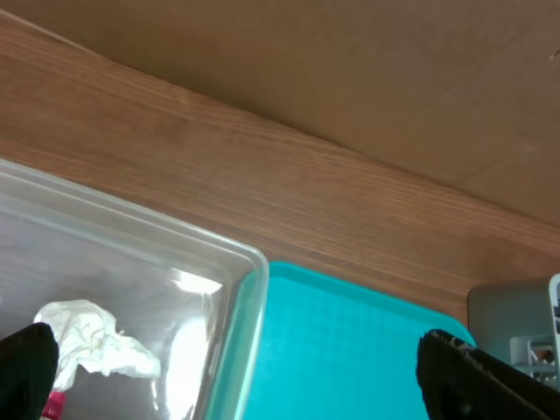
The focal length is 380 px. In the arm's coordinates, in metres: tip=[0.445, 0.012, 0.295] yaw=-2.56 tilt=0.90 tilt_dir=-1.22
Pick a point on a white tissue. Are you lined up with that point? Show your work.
White tissue: pixel (106, 351)
Spot straight below the gripper: (149, 365)
Gap right in the image ≈ -0.038 m
Gap up in the image ≈ 0.010 m
Image right, in the arm's axes = (cos(yaw), sin(yaw)) = (cos(-2.56), sin(-2.56)) = (-0.836, -0.549)
Image up, in the arm's axes = (-sin(yaw), cos(yaw)) = (0.549, -0.836)
Move = gap right * image right + gap up * image up = -0.038 * (-0.836, -0.549) + 0.010 * (0.549, -0.836) = (0.037, 0.013) m
New position = tip + move = (0.445, 0.012) + (0.037, 0.013) = (0.482, 0.025) m
Distance to move = sqrt(0.037^2 + 0.013^2) = 0.039 m
Lined up (within 0.02 m)? 0.039 >= 0.02, so no
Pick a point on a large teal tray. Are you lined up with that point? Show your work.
Large teal tray: pixel (343, 333)
Spot straight below the gripper: (149, 365)
Gap right in the image ≈ 0.212 m
Gap up in the image ≈ 0.039 m
Image right, in the arm's axes = (cos(yaw), sin(yaw)) = (cos(-2.56), sin(-2.56)) = (-0.836, -0.549)
Image up, in the arm's axes = (-sin(yaw), cos(yaw)) = (0.549, -0.836)
Move = gap right * image right + gap up * image up = 0.212 * (-0.836, -0.549) + 0.039 * (0.549, -0.836) = (-0.156, -0.149) m
New position = tip + move = (0.445, 0.012) + (-0.156, -0.149) = (0.289, -0.137) m
Distance to move = sqrt((-0.156)^2 + (-0.149)^2) = 0.216 m
Lined up (within 0.02 m)? 0.216 >= 0.02, so no
